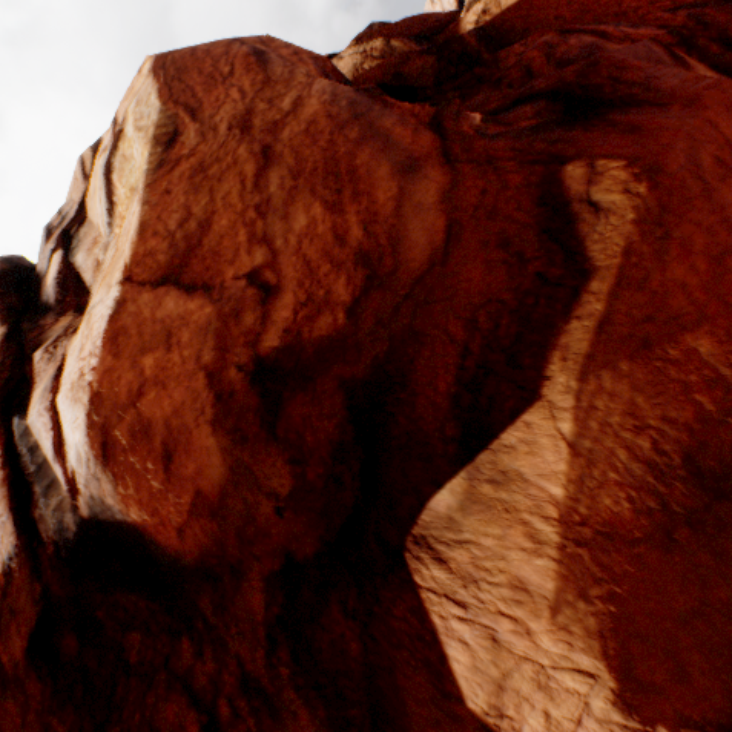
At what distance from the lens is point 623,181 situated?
2.42 metres

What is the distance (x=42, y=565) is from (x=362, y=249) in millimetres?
2962

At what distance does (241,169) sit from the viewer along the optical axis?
11.5 ft

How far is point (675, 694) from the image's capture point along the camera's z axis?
1.69 meters

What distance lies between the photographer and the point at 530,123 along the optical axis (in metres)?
3.25

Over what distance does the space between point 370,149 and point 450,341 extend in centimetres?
161

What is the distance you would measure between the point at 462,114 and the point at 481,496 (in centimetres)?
272

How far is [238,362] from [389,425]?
3.25ft

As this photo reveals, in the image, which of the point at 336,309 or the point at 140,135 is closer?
the point at 336,309

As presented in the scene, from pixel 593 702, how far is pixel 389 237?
2570 mm

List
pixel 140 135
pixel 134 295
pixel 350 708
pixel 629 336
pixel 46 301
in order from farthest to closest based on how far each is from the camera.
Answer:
1. pixel 46 301
2. pixel 140 135
3. pixel 134 295
4. pixel 350 708
5. pixel 629 336

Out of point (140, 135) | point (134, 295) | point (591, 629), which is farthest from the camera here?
point (140, 135)

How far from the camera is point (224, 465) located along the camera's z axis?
2.84m

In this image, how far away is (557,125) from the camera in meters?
3.07

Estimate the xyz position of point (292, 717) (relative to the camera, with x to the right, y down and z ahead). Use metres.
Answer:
(-0.42, 2.00, 2.85)

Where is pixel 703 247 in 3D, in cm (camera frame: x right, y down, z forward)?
(154, -54, 226)

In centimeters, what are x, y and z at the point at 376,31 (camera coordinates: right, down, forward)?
(37, -1208, 1740)

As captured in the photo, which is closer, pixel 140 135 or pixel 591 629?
pixel 591 629

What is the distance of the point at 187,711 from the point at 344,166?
3629 millimetres

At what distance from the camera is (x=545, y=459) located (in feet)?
7.40

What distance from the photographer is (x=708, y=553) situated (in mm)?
1872

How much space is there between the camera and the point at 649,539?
1.98 m
